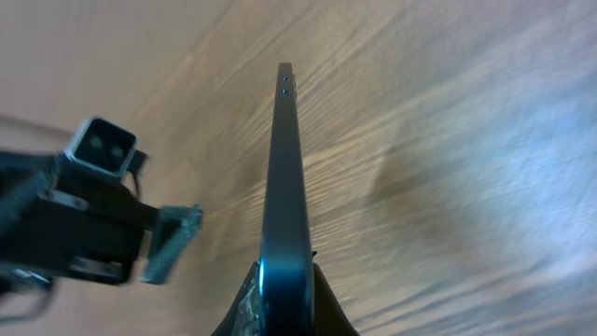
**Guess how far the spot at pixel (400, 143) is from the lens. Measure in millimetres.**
291 millimeters

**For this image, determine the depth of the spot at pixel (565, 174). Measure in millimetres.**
207 millimeters

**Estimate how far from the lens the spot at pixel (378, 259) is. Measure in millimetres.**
283 millimeters

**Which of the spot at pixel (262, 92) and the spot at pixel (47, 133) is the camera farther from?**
the spot at pixel (47, 133)

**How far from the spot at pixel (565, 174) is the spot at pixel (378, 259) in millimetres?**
156 millimeters

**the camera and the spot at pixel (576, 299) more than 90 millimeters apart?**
yes

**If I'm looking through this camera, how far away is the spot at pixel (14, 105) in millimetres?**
698 millimeters

